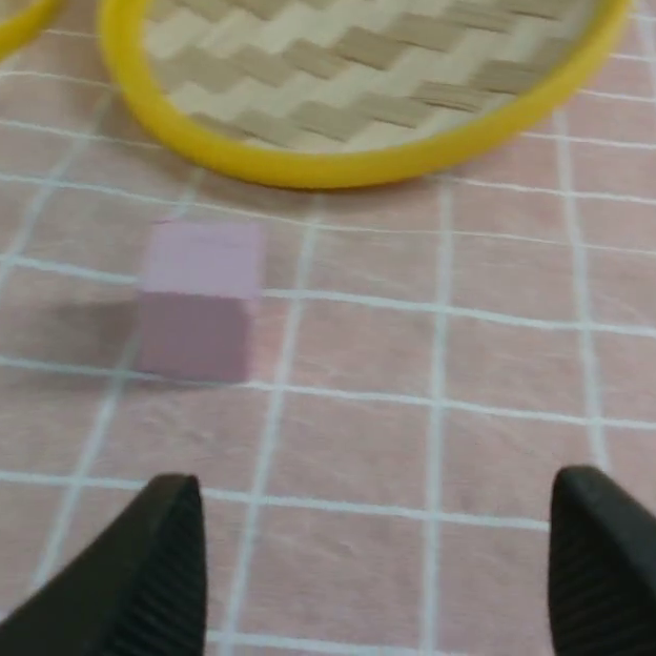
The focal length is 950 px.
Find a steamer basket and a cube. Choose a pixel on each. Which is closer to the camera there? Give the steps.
Steamer basket: pixel (346, 37), depth ≈ 41.6 cm
Cube: pixel (206, 254), depth ≈ 27.4 cm
Depths: 27.4 < 41.6
Answer: cube
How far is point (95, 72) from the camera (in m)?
0.412
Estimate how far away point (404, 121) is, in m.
0.371
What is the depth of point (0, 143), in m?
0.365
